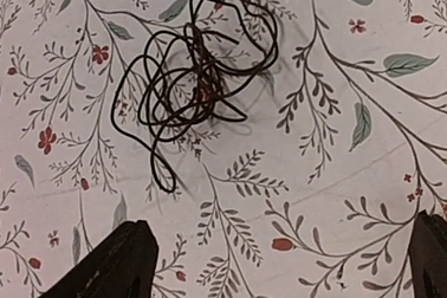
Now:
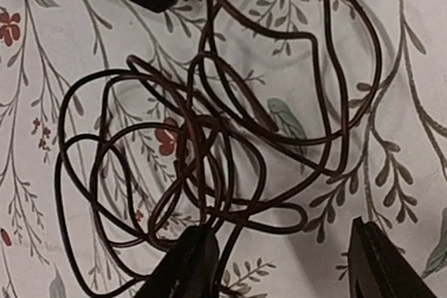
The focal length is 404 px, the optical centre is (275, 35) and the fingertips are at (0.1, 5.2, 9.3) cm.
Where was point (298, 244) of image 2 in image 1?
[275, 136]
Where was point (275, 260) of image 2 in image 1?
[264, 148]
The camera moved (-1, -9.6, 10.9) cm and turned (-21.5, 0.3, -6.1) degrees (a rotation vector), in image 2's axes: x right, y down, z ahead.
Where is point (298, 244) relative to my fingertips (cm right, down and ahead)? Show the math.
In image 1: (275, 136)
Lens distortion: noticeable, but triangulation still works here
Corrected for the turn = (275, 136) rotated by (21.5, -0.3, 6.1) degrees = (270, -18)
Shift in y = -18 − 244 = -262 px
Pixels from centre = -18 − 35 = -53 px
Depth = (focal length × move down − pixels from centre × move ahead) / shift = (404 × (-9.6) − (-53) × 10.9) / (-262) = (-3878.4 − (-577.7)) / (-262) = -3300.7 / (-262) = 12.6 cm
Right of the camera ≈ 0.8 cm
Down from the camera ≈ 7.2 cm
From the fingertips = (right, down, depth) − fingertips = (0.8, 7.2, 12.6) − (0.1, 5.2, 9.3) = (0.7, 2.0, 3.3) cm
Between the fingers? no
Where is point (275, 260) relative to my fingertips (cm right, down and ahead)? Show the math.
In image 1: (264, 148)
Lens distortion: noticeable, but triangulation still works here
Corrected for the turn = (264, 148) rotated by (21.5, -0.3, 6.1) degrees = (259, -8)
Shift in y = -8 − 260 = -268 px
Pixels from centre = -8 − 35 = -43 px
Depth = (focal length × move down − pixels from centre × move ahead) / shift = (404 × (-9.6) − (-43) × 10.9) / (-268) = (-3878.4 − (-468.7)) / (-268) = -3409.7 / (-268) = 12.7 cm
Right of the camera ≈ 0.0 cm
Down from the camera ≈ 7.9 cm
From the fingertips = (right, down, depth) − fingertips = (0.0, 7.9, 12.7) − (0.1, 5.2, 9.3) = (-0.1, 2.7, 3.4) cm
Between the fingers? no
